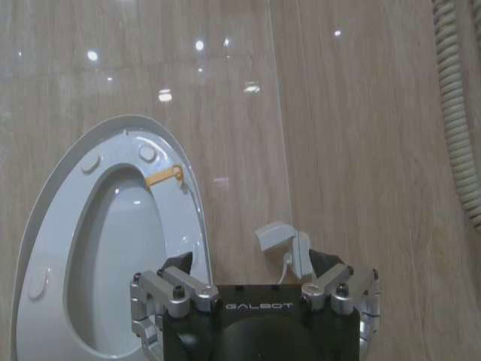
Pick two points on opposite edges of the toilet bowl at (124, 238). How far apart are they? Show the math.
True size ≈ 38.5 cm
Edge pixels: (23, 238), (206, 238)
Size in pixels = 206 - 23 = 183 px
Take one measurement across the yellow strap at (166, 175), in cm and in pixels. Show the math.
True size ≈ 8.9 cm
Edge pixels: (145, 178), (183, 173)
Size in pixels = √((183 - 145)² + (178 - 173)²) = 38 px
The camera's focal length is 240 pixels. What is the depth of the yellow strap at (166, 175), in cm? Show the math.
Distance from the camera = focal length · true size / size in pixels = 240 · 8.9 / 38 = 56.2 cm
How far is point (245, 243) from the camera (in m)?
0.822
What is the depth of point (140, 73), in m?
0.857
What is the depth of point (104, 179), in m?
0.564
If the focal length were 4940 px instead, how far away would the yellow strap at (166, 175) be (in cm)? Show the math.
Distance from the camera = focal length · true size / size in pixels = 4940 · 8.9 / 38 = 1157.0 cm
